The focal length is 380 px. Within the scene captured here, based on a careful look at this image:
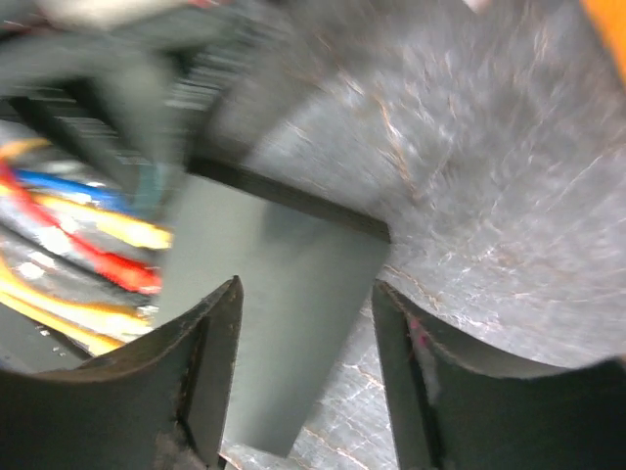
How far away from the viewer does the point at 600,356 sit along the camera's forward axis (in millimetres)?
206

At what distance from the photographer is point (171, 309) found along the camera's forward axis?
195 mm

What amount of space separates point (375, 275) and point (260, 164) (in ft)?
0.26

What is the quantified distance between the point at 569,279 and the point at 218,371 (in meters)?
0.18

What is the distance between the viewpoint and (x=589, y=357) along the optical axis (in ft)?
0.68

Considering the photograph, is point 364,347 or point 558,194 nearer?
point 558,194

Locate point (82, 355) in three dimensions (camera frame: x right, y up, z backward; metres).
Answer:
(-0.163, -0.086, -0.271)

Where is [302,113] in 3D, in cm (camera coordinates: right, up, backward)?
(-0.4, 5.7, -17.6)

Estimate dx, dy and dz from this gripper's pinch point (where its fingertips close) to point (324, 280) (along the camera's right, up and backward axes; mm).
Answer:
(8, 0, -31)

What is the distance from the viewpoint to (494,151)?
6.70 inches

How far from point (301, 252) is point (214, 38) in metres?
0.10

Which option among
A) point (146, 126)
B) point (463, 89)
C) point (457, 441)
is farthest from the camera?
point (463, 89)

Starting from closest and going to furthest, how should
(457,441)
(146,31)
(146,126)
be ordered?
(457,441), (146,31), (146,126)

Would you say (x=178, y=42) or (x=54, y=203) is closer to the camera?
(x=178, y=42)

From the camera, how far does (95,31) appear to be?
0.317ft

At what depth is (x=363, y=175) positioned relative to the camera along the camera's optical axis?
0.605 ft

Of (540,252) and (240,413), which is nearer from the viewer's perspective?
(540,252)

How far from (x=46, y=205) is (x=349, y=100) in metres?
0.16

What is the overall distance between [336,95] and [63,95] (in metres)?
0.10

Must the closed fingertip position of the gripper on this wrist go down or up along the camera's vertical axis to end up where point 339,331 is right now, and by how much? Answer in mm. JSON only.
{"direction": "down", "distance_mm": 27}

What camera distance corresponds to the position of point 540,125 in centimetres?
16.3

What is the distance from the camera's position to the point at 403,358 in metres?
0.10

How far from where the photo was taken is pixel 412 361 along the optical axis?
0.09 meters

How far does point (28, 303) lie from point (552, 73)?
299mm

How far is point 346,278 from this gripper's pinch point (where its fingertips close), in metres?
0.04

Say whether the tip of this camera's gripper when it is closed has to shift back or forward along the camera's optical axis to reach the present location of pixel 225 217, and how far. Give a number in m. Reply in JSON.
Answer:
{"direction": "forward", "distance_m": 0.023}

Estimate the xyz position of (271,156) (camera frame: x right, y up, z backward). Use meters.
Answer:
(-0.019, 0.039, -0.187)
